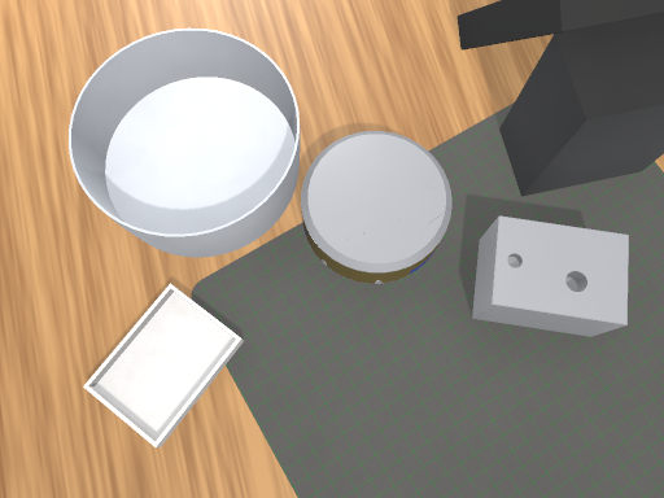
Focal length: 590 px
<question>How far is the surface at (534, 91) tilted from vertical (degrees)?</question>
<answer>0</answer>
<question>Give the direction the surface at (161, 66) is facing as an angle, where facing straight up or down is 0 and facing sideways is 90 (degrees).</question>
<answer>86</answer>
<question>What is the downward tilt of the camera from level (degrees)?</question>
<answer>74</answer>
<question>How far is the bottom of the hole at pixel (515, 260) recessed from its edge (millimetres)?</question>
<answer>6</answer>
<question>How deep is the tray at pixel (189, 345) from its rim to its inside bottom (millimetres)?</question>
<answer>8</answer>
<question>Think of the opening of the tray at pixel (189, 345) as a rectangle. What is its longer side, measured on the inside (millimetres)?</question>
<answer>68</answer>
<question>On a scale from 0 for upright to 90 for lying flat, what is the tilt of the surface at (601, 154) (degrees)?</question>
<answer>0</answer>
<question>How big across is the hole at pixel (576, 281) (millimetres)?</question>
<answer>11</answer>
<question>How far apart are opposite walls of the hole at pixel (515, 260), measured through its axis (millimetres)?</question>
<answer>8</answer>
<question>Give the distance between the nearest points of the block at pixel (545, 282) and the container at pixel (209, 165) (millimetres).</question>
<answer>114</answer>
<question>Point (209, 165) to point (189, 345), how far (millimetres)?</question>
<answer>110</answer>
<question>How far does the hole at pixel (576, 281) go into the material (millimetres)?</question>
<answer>12</answer>
